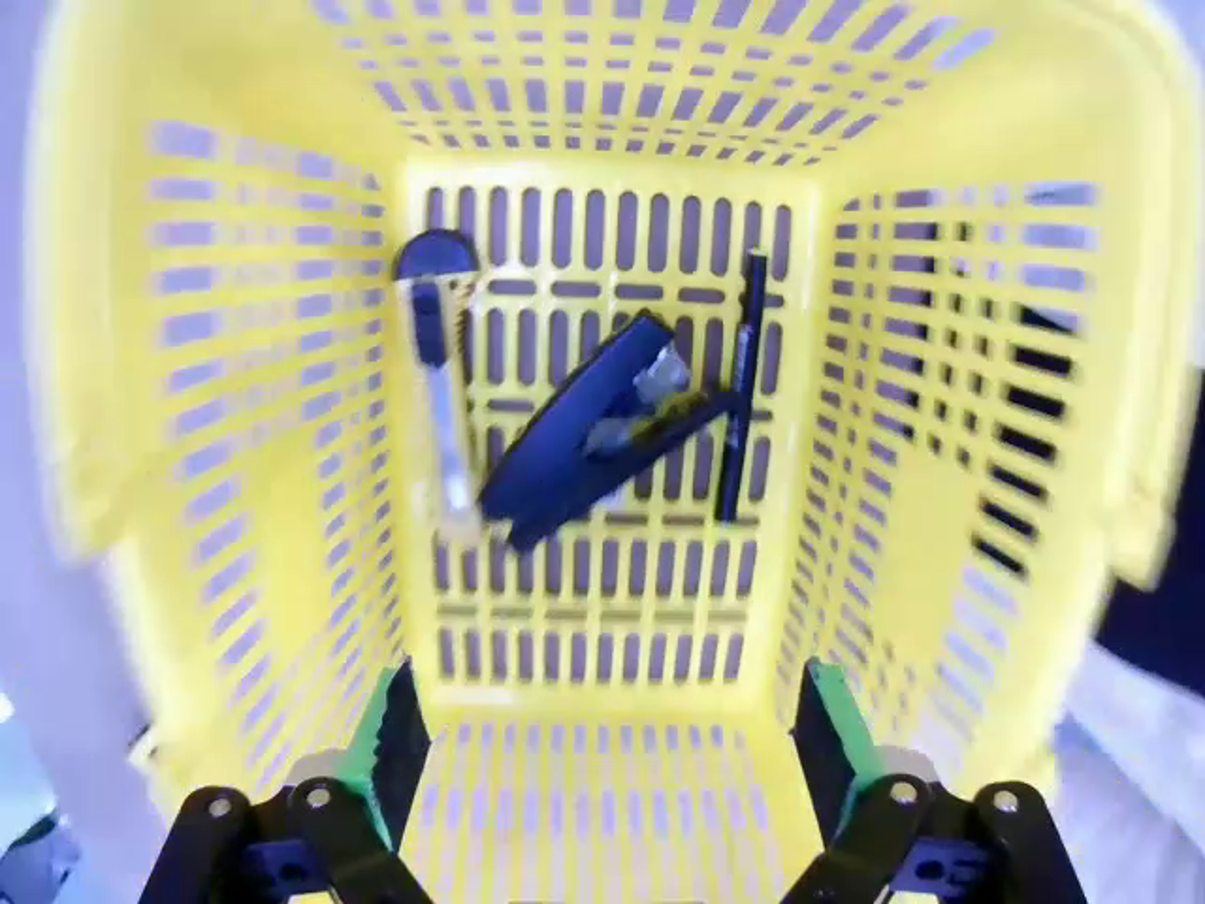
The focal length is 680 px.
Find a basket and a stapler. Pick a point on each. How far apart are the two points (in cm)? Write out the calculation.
Basket: pixel (964, 179), depth ≈ 18.1 cm
Stapler: pixel (622, 413), depth ≈ 29.6 cm
Difference across the image ≈ 12.5 cm
Depth difference = 29.6 − 18.1 = 11.5 cm
Straight-line distance = √(difference across the image² + depth difference²) = √(12.5² + 11.5²) = 17.0 cm
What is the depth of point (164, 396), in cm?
14.1
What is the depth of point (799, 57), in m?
0.16
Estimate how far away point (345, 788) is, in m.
0.09
